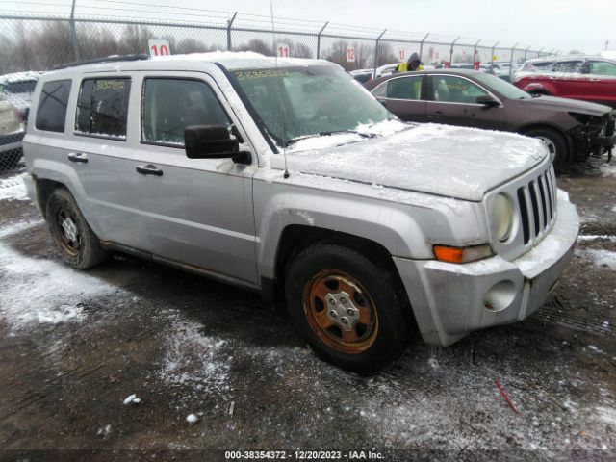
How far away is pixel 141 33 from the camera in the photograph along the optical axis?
9781mm

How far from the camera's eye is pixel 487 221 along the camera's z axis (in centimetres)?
233

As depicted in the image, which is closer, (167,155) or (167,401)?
(167,401)

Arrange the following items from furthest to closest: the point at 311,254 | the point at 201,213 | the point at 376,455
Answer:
the point at 201,213, the point at 311,254, the point at 376,455

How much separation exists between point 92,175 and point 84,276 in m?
1.15

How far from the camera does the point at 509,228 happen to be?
2520mm

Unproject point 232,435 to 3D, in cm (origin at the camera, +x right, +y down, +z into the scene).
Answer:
(-39, 107, 252)

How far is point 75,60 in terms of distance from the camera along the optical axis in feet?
28.6

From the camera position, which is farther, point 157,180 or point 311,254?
point 157,180

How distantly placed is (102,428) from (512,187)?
2.55m

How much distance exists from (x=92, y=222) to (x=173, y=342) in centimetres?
155

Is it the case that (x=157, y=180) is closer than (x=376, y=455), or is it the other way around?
(x=376, y=455)

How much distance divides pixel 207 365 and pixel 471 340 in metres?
1.74

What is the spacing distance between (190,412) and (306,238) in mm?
1203

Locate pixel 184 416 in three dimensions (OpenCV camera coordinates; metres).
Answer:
(-0.69, 1.03, 2.68)

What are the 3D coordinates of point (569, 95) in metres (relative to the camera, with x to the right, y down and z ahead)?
(6.82, -3.53, 12.60)

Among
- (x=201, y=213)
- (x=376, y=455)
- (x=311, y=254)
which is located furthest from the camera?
(x=201, y=213)

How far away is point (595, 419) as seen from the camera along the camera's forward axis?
2459 mm

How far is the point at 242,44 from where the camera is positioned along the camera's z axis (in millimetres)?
11070

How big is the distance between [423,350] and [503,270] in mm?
1005

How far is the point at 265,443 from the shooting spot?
2.46 meters

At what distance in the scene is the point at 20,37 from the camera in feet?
28.3

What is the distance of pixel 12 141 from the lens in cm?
848
